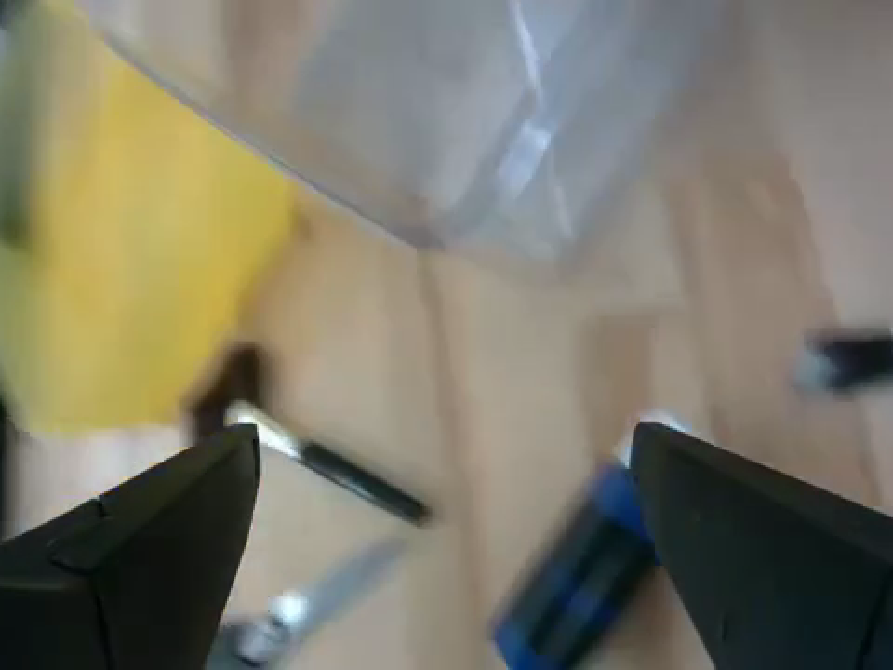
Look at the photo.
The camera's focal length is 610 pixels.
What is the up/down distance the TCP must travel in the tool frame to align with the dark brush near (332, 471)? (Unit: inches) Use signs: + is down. 3.8
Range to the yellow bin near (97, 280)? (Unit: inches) 16.3
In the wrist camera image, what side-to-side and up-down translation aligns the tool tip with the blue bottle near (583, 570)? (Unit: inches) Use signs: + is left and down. [-2.1, 3.3]
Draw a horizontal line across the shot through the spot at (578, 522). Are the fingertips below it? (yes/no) No
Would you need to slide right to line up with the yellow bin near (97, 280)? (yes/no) No
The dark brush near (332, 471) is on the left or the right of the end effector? left
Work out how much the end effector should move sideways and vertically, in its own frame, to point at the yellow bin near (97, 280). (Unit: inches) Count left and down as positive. [8.4, 1.8]
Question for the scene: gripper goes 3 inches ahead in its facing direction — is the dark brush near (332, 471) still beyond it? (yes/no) Yes
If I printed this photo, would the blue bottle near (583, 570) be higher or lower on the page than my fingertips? Lower
